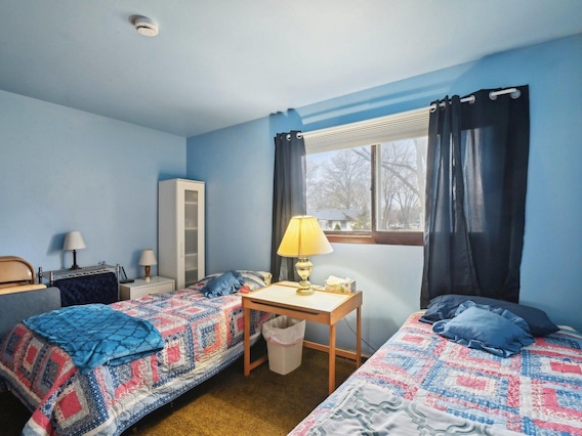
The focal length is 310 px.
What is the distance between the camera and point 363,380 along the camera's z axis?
1.39m

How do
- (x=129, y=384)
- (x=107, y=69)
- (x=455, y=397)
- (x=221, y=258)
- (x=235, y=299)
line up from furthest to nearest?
(x=221, y=258)
(x=235, y=299)
(x=107, y=69)
(x=129, y=384)
(x=455, y=397)

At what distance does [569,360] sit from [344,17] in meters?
2.15

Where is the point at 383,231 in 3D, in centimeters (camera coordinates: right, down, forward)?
(82, 12, 277)

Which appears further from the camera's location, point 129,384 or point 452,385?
point 129,384

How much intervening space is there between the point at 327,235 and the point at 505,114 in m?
1.68

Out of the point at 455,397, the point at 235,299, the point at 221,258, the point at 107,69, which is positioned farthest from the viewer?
the point at 221,258

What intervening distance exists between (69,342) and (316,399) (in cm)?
164

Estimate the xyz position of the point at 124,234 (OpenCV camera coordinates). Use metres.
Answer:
(-1.96, 0.20, 3.51)

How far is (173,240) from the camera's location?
366cm

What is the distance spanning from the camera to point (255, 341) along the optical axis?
281 cm

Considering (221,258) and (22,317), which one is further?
(221,258)

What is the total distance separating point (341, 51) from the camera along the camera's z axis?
2.15 m

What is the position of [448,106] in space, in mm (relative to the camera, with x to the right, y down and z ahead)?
(1168, -831, 2351)

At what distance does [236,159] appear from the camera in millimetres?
3706

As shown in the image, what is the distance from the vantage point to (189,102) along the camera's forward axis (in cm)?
297

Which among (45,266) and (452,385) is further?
(45,266)

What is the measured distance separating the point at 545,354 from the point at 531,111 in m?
1.56

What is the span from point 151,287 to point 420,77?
10.9ft

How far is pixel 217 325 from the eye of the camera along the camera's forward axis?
241cm

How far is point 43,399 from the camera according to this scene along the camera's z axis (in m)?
1.49

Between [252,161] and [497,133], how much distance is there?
7.63 feet

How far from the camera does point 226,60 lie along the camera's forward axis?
7.28ft
